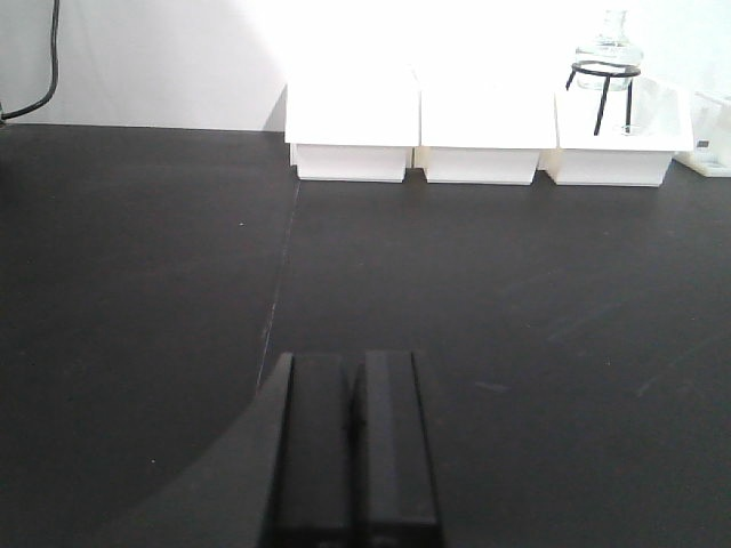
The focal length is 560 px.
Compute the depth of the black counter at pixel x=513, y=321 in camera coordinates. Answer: Roughly 42.2 cm.
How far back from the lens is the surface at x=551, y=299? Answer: Roughly 45.0 cm.
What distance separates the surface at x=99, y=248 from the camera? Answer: Roughly 50.3 cm.
